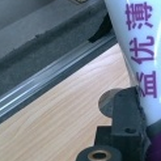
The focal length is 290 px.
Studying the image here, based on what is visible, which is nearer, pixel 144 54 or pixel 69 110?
pixel 144 54

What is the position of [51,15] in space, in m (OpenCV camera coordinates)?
(-0.147, -0.350, 1.590)

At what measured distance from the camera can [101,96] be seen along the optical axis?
0.375 meters

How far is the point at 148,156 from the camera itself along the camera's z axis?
0.090m

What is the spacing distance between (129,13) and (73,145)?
26.2cm

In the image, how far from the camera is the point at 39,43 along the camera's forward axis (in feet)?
4.759

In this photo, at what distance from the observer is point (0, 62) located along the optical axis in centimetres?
139.4

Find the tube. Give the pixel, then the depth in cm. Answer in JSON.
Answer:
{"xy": [156, 69], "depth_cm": 8.8}

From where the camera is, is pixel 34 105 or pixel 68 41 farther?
pixel 68 41

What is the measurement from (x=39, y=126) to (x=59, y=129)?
1.01 inches

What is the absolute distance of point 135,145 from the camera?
76 millimetres

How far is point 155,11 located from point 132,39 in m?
0.011

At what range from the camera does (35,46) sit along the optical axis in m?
1.440

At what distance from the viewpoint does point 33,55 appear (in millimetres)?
1398

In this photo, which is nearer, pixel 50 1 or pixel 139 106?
pixel 139 106

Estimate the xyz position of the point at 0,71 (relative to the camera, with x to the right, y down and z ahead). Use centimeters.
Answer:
(-35.2, -3.9, 135.5)

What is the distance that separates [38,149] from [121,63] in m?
0.168

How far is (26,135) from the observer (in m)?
0.353
